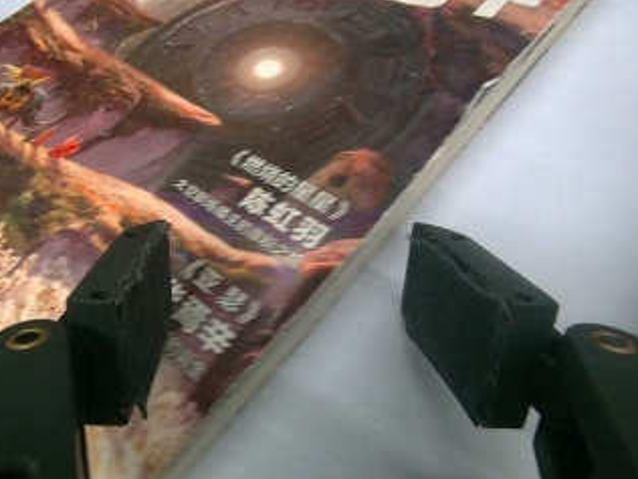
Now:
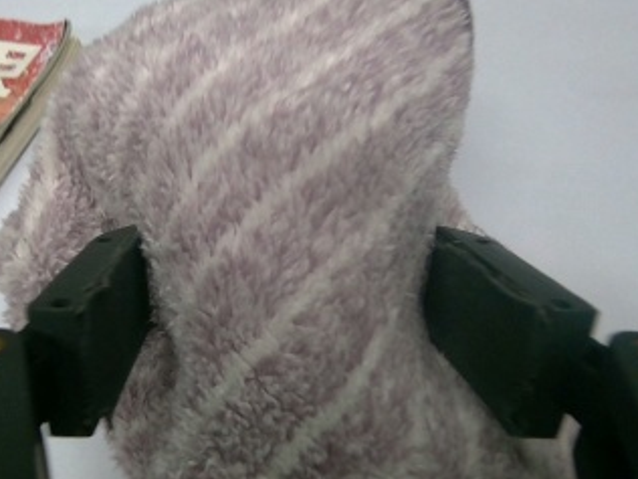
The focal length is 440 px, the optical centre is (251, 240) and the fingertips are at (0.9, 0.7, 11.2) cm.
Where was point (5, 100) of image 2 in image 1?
[535, 9]
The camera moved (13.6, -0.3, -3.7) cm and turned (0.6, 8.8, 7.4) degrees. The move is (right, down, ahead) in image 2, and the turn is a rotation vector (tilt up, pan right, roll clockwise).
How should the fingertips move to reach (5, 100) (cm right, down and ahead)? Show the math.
Same point in image 1: (535, 9)
Lens distortion: small
Without the rotation = (535, 9) rotated by (-0.6, -8.8, -7.4) degrees = (418, 4)
Parallax in x = 418 − 5 = 413 px
Pixels from centre = 418 − 251 = 167 px
Depth = (focal length × move right − pixels from centre × move ahead) / parallax = (440 × 13.6 − 167 × (-3.7)) / 413 = (5984 − (-617.9)) / 413 = 6601.9 / 413 = 16.0 cm
Right of the camera = (x − centre x) × depth / focal length = (5 − 251) × 16.0 / 440 = -8.9 cm
Down from the camera = (y − centre y) × depth / focal length = (100 − 240) × 16.0 / 440 = -5.1 cm
Offset = (right, down, depth) − fingertips = (-8.9, -5.1, 16.0) − (0.9, 0.7, 11.2) = (-9.8, -5.8, 4.8) cm
Between the fingers? no
